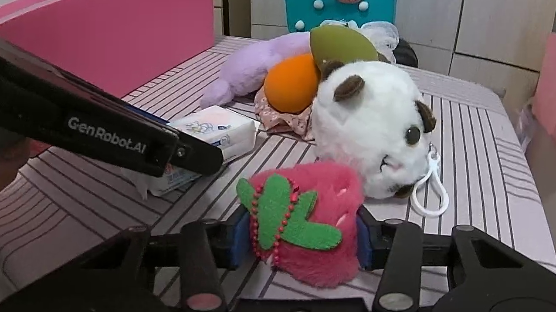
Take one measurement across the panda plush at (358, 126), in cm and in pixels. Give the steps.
True span ≈ 6.5 cm
Endpoints: (311, 118), (429, 138)
Span in pixels = √((429 − 311)² + (138 − 118)²) = 120 px
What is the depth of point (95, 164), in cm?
19.9
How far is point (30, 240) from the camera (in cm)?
13.3
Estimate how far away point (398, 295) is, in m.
0.058
